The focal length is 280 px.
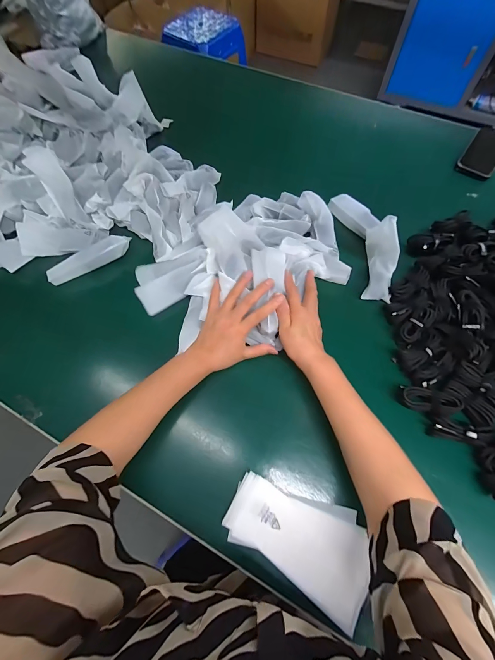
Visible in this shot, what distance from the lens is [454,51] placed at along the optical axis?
1.488m

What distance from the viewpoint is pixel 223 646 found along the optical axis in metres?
0.216

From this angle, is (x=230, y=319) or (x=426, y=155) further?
(x=426, y=155)

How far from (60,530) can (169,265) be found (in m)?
0.388

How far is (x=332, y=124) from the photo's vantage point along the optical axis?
25.97 inches

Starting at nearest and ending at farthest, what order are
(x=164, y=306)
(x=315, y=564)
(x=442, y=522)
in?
(x=442, y=522) < (x=315, y=564) < (x=164, y=306)

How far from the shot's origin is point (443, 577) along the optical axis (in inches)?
9.05

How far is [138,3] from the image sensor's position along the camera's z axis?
68.46 inches

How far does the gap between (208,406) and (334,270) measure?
316 millimetres

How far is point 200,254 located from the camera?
49.8 cm

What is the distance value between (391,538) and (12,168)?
0.793 meters

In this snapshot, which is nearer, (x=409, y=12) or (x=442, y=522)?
(x=442, y=522)

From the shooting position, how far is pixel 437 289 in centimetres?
47.3

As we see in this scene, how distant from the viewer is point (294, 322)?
0.409 m

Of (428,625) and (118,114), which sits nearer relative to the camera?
(428,625)

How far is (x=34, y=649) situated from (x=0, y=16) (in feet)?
4.430

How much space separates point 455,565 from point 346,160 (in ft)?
2.521

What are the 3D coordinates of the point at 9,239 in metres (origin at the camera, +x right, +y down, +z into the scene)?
(-0.460, -0.175, 0.536)

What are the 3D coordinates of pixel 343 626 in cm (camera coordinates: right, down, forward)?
(10.8, 33.5, 31.3)

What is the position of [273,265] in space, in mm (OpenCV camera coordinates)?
(42, -105, 449)

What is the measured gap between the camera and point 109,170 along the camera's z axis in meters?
0.543

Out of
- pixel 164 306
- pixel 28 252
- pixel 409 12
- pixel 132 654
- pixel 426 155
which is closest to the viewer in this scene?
pixel 132 654

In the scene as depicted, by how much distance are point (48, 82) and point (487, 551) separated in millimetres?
1036
